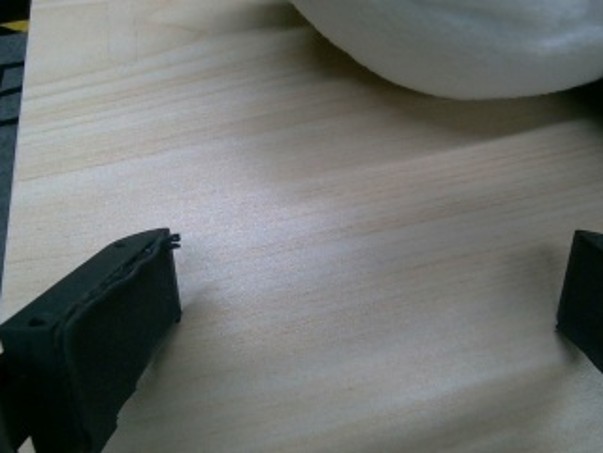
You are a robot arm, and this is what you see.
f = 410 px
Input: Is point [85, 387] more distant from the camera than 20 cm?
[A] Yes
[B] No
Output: B
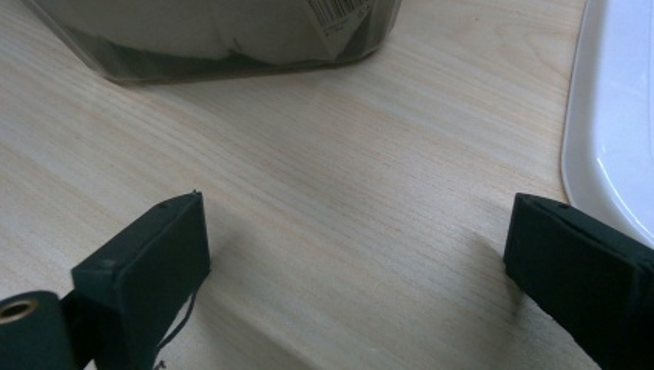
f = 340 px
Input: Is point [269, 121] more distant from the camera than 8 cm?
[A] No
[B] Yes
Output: B
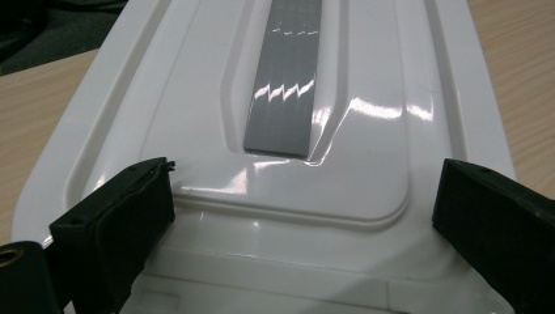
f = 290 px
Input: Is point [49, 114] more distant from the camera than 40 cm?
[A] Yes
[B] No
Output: B
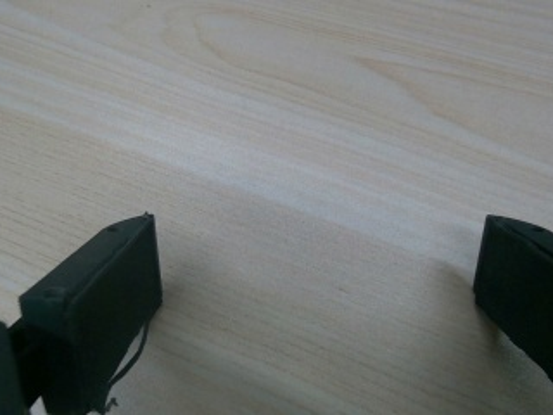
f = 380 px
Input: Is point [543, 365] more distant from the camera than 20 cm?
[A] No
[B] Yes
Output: A
